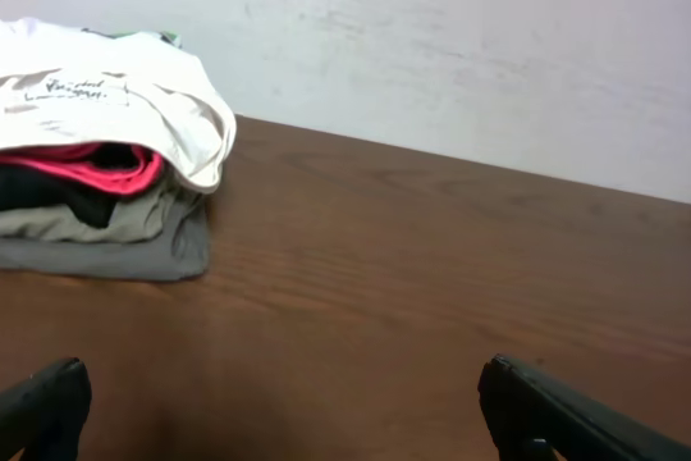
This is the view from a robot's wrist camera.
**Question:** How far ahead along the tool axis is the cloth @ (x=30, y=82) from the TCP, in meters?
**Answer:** 0.187

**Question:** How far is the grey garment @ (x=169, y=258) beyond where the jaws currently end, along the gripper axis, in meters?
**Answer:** 0.183

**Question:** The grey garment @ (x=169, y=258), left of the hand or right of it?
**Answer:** left

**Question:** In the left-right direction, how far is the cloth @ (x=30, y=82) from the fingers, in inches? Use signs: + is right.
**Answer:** -6.0

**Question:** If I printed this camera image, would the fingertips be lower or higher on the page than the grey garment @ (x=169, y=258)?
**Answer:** lower

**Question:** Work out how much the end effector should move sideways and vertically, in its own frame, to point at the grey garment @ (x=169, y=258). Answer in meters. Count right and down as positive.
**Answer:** -0.083, 0.074

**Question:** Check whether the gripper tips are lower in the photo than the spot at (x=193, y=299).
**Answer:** yes

